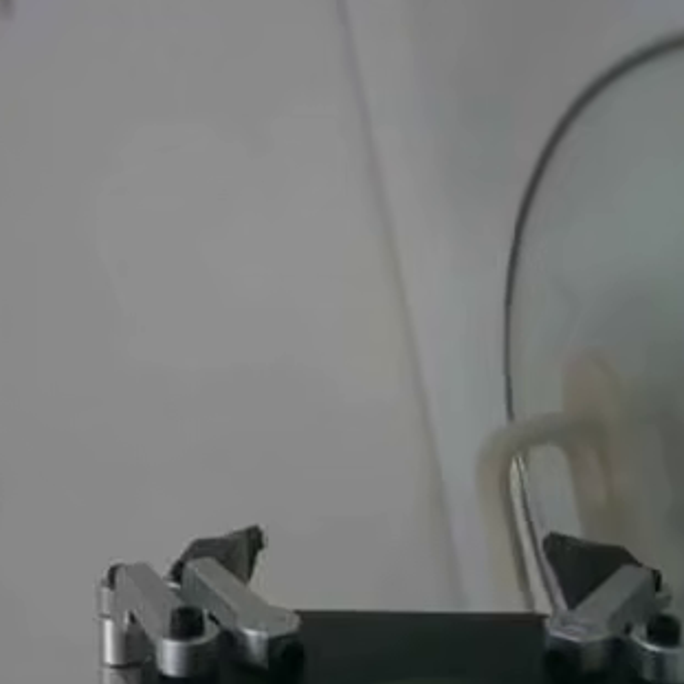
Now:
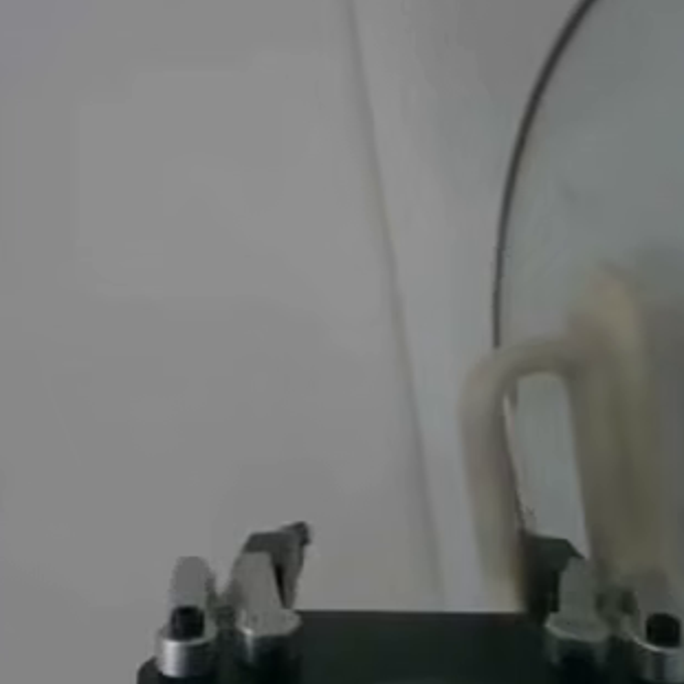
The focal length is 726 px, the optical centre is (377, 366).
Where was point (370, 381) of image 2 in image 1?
[395, 426]
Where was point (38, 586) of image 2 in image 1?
[98, 632]
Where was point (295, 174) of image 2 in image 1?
[316, 240]
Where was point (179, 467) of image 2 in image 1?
[222, 515]
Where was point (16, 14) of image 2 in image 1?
[59, 113]
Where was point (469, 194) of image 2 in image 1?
[475, 261]
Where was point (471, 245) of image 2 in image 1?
[480, 306]
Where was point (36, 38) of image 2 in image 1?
[77, 133]
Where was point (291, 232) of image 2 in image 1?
[315, 292]
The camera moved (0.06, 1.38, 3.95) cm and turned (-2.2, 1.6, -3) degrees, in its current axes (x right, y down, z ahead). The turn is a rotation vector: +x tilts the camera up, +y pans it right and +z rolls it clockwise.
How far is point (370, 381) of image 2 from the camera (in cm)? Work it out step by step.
Same point in image 1: (395, 426)
Lens distortion: small
With the camera's turn undone = (395, 426) rotated by (2.2, -1.6, 3) degrees = (372, 398)
Parallax in y = 398 − 381 = 17 px
Pixels from centre = 398 − 366 = 32 px
Depth = (focal length × move down − pixels from centre × move ahead) / parallax = (726 × 1.38 − 32 × 3.95) / 17 = (1001.88 − 126.4) / 17 = 875.48 / 17 = 51.5 cm
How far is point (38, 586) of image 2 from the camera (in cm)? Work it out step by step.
Same point in image 1: (98, 632)
Lens distortion: small
With the camera's turn undone = (98, 632) rotated by (2.2, -1.6, 3) degrees = (65, 588)
Parallax in x = 65 − 38 = 27 px
Pixels from centre = 65 − 377 = -312 px
Depth = (focal length × move right − pixels from centre × move ahead) / parallax = (726 × 0.06 − (-312) × 3.95) / 27 = (43.56 − (-1232.4)) / 27 = 1275.96 / 27 = 47.3 cm
